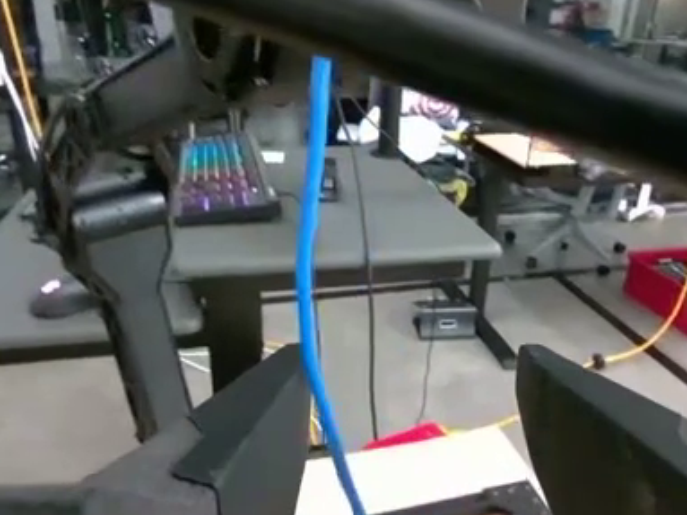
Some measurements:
point 483,318 ↔ point 388,302 distance (metres) = 0.47
point 363,372 depth beyond point 442,454 (metres) = 1.48
distance camera to point 72,512 (metres) = 0.04
point 537,218 or point 388,302 farther away = point 537,218
Euclidean distance point 537,218 to point 442,454 (metres) = 2.89
point 363,372 to point 72,512 straight line (metres) = 2.21
distance camera to point 483,318 (metres) = 2.46
point 562,469 z-depth (metres) = 0.08
